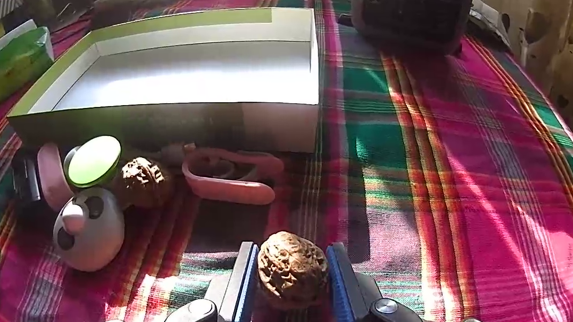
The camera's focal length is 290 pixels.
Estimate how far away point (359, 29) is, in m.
0.26
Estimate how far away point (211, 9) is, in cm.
33.4
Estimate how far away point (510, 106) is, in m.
0.21
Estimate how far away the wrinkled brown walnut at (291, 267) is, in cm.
10.9
